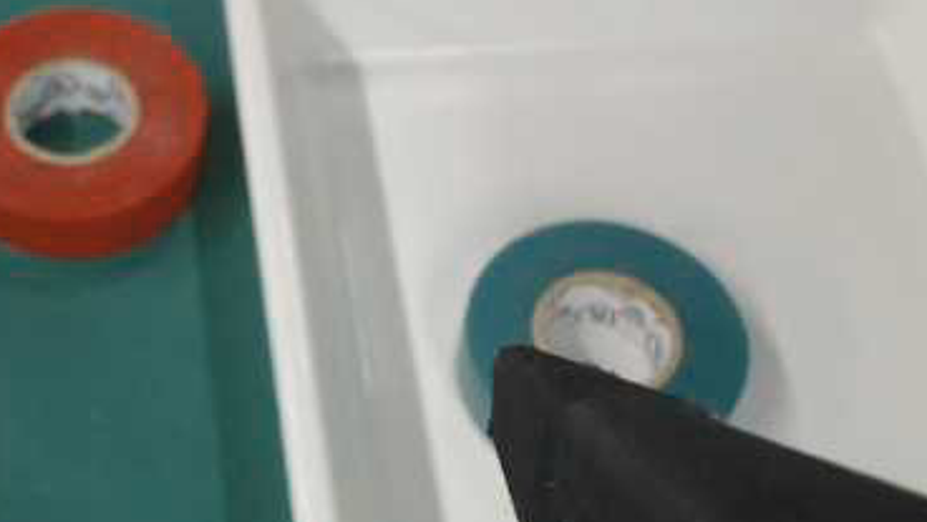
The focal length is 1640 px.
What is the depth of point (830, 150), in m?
0.454
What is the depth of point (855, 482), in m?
0.109
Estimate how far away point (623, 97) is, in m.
0.465
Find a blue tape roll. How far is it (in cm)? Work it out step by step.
Pixel: (600, 293)
Edge pixels: (466, 326), (738, 315)
Apparent size = sqrt((738 - 466)**2 + (326 - 315)**2) = 272 px
Actual size ~ 6.8 cm
Distance from the camera = focal length * actual size / apparent size = 1640 * 6.8 / 272 = 41.0 cm
